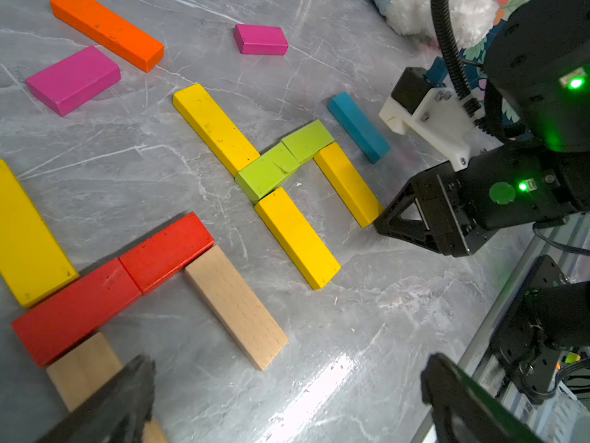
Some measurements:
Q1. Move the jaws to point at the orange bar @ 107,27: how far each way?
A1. 6.7 inches to the left and 4.4 inches up.

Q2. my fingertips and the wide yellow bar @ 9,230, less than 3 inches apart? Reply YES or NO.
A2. NO

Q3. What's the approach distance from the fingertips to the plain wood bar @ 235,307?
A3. 3.7 inches.

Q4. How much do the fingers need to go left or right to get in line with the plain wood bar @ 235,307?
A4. About 1.8 inches to the left.

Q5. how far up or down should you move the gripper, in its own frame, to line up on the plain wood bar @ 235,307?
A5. Shift 2.6 inches down.

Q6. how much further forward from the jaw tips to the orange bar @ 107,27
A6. 9.2 inches in the pointing direction.

